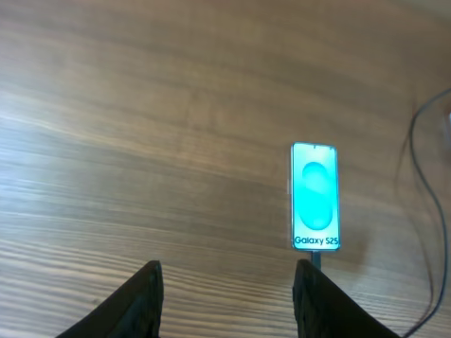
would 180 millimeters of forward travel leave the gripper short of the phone yes
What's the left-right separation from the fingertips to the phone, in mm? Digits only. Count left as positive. -117
